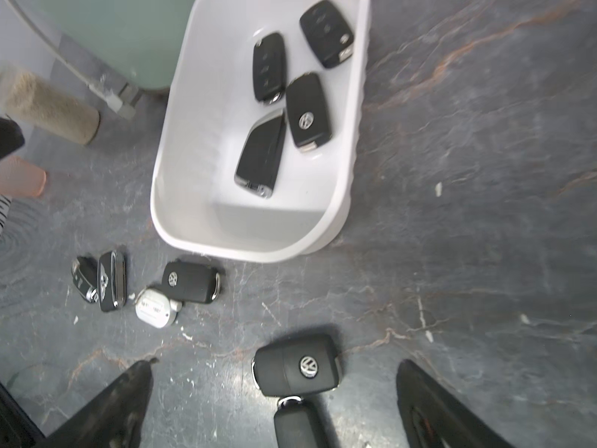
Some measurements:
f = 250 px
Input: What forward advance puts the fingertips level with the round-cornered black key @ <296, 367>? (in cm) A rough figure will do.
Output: 5 cm
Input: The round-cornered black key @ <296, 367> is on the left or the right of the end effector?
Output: right
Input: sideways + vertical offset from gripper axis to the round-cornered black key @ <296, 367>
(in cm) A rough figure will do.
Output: right 1 cm, then down 7 cm
